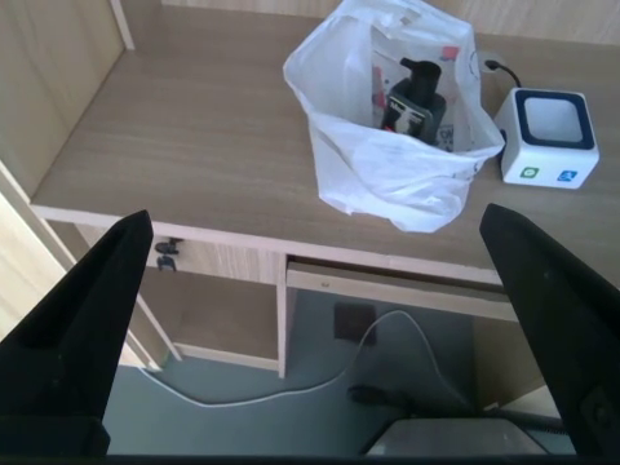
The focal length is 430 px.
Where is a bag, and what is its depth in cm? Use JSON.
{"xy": [392, 168], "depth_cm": 44.5}
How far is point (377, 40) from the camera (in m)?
0.606
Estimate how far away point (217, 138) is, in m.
0.579
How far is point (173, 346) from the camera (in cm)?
102.3
